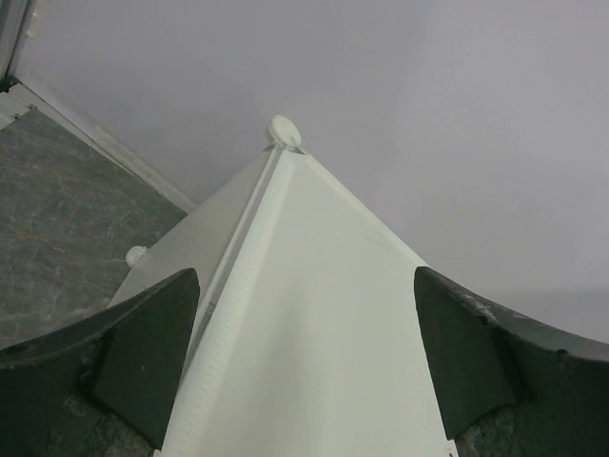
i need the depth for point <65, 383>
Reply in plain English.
The depth of point <65, 383> is 6.8 cm.
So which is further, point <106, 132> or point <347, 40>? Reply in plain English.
Of point <106, 132> and point <347, 40>, the one farther from the camera is point <106, 132>.
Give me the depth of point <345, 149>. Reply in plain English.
Seen from the camera, point <345, 149> lies at a depth of 51.5 cm.
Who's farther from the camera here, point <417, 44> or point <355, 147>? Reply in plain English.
Of point <417, 44> and point <355, 147>, the one with the larger depth is point <355, 147>.
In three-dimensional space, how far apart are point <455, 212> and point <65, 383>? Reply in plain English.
The segment joining point <455, 212> and point <65, 383> has a length of 55.9 cm.
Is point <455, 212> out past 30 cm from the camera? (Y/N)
Y
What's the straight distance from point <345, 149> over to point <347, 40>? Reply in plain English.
Point <345, 149> and point <347, 40> are 14.1 cm apart.
